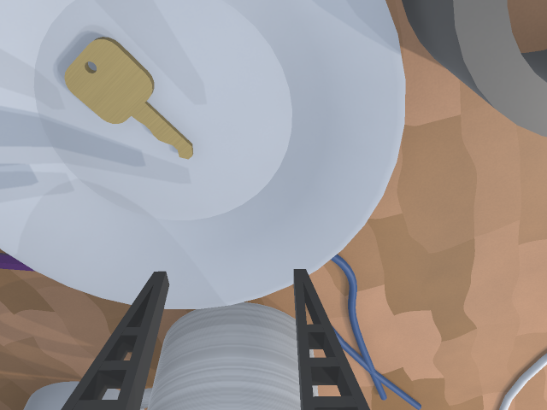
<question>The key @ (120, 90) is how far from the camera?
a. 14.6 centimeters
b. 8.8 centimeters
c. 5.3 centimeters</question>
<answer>a.</answer>
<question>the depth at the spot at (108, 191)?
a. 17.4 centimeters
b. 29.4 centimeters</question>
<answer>a.</answer>
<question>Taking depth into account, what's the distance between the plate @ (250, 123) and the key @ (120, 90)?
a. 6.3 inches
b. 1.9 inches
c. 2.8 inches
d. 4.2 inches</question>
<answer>b.</answer>
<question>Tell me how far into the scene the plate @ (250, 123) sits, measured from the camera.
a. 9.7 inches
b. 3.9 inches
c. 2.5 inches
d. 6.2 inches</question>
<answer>d.</answer>
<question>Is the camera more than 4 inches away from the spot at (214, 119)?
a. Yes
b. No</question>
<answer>a.</answer>
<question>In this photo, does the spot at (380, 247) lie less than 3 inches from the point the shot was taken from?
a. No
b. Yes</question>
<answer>a.</answer>
